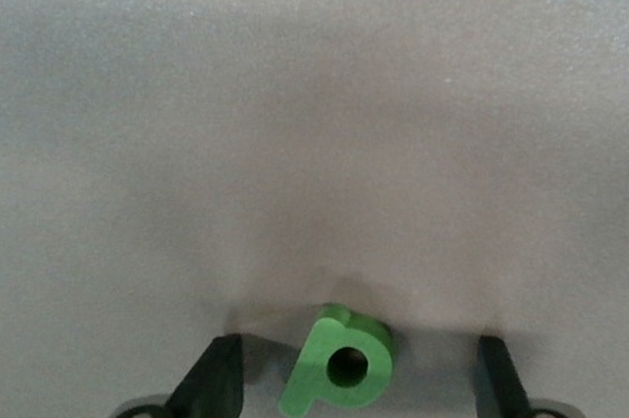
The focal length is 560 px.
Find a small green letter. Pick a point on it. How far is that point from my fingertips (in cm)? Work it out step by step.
Where the fingertips would meet: pixel (356, 383), depth ≈ 16.4 cm
Small green letter: pixel (344, 368), depth ≈ 14.9 cm
Ahead = object depth - fingertip depth = 14.9 - 16.4 = -1.5 cm
Right of the fingertips ≈ -0.2 cm
Down from the fingertips ≈ -1.0 cm
Total distance = √(ahead² + right² + down²) = √((-1.5)² + (-0.2)² + (-1.0)²) = 1.8 cm
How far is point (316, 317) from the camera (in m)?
0.144
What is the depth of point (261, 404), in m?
0.156
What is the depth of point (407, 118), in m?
0.136
